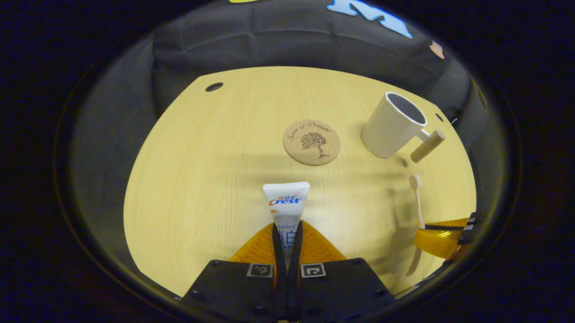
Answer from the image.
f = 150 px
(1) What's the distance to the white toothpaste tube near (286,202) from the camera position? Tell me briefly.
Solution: 150 millimeters, roughly.
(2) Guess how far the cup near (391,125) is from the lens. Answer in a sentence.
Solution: Its depth is about 156 millimeters.
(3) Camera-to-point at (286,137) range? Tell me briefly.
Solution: Approximately 228 millimeters.
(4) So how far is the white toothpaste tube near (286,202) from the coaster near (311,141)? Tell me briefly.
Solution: roughly 121 millimeters
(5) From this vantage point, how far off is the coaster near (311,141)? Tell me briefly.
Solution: Around 224 millimeters.
